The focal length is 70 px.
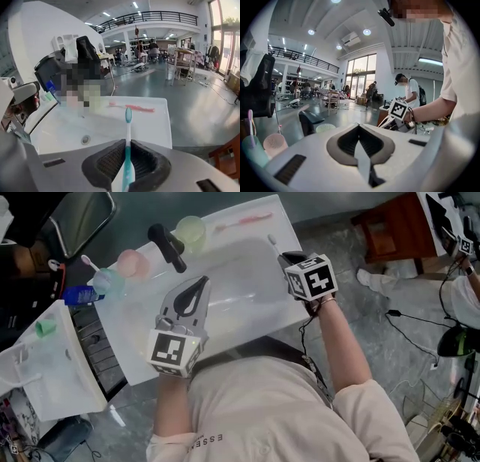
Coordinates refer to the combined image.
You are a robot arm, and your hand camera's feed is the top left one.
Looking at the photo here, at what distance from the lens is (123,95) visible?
4.103ft

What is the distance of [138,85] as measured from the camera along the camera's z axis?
147.8 cm

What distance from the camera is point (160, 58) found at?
3.245m

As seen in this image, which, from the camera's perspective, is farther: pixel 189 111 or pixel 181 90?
pixel 181 90

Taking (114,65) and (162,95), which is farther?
(114,65)

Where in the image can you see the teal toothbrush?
[128,125]

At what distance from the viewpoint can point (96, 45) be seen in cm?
329.7

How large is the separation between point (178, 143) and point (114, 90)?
137.0 centimetres

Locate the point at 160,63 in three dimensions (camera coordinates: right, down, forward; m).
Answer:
(2.084, -1.787, 3.225)

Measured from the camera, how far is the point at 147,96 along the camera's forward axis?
1.094 m

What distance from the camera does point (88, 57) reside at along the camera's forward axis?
35.17 inches

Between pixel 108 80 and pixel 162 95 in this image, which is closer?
pixel 162 95

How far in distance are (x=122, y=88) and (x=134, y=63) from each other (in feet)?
9.394

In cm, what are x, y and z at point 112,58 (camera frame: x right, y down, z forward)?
(-47.9, -239.1, 436.8)

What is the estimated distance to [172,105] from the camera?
801 millimetres

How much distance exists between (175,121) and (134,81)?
4.312ft

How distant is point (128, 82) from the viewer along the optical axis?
5.669ft

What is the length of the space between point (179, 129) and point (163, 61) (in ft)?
14.705
